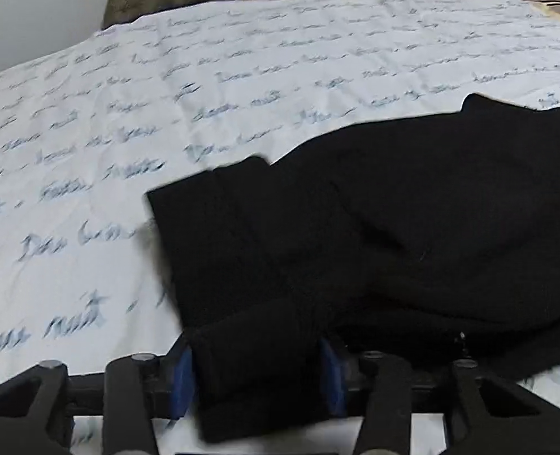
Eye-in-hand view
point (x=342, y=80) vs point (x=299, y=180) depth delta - 16.8 centimetres
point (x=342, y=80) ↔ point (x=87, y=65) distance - 33.6 centimetres
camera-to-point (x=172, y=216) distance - 21.8 centimetres
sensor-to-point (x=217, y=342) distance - 15.1 centimetres
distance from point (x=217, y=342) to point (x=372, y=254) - 8.8 centimetres
